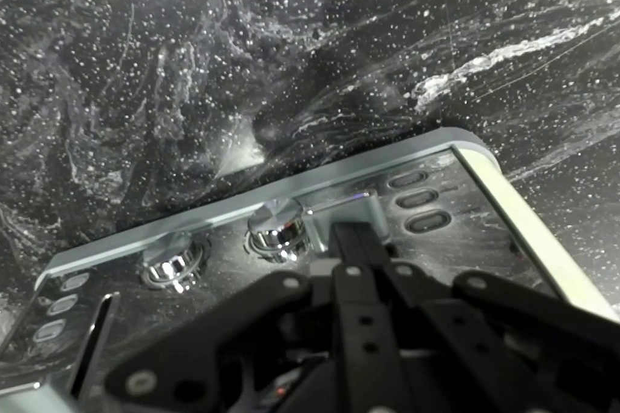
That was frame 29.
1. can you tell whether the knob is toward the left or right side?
left
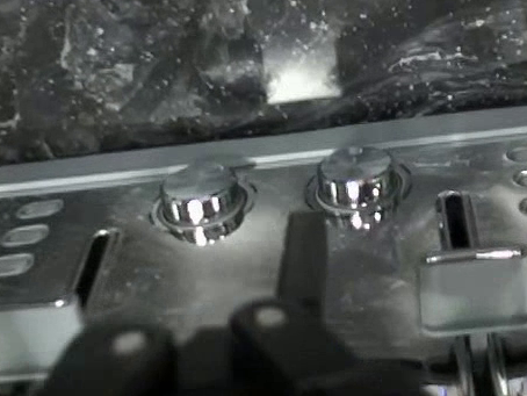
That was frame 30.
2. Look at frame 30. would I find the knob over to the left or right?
right
